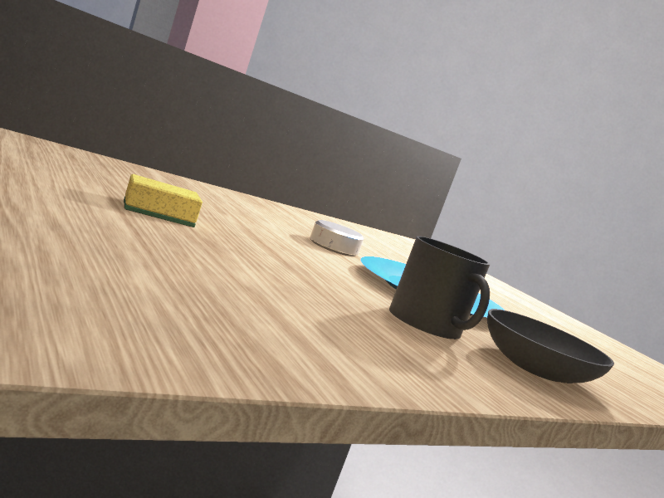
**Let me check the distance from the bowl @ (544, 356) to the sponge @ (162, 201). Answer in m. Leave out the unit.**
0.487

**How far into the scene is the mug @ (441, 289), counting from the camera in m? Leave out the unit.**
0.672

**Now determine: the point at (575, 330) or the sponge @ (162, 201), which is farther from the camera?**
point at (575, 330)

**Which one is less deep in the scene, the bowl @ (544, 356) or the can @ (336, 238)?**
bowl

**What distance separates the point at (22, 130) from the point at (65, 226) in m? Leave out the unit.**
0.543

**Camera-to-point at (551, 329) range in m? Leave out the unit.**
0.751

